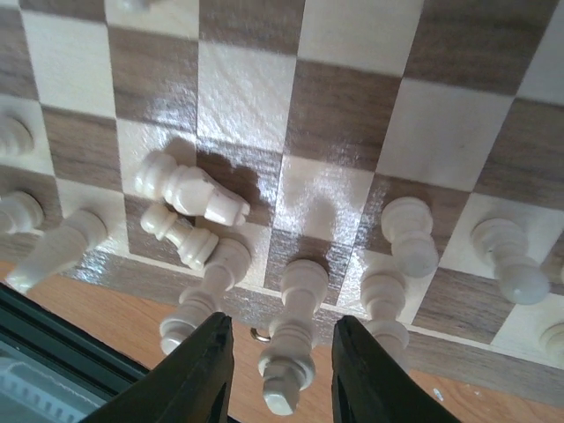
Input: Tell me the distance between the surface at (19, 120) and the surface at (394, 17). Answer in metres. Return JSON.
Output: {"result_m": 0.137}
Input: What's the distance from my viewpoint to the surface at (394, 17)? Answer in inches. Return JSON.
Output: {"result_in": 3.6}
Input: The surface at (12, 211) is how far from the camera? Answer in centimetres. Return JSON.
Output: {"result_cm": 14.0}
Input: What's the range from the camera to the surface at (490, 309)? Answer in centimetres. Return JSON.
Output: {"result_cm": 12.6}
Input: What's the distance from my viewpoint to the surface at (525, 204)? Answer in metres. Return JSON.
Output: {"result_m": 0.106}
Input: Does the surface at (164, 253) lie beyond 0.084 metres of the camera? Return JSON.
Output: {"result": true}
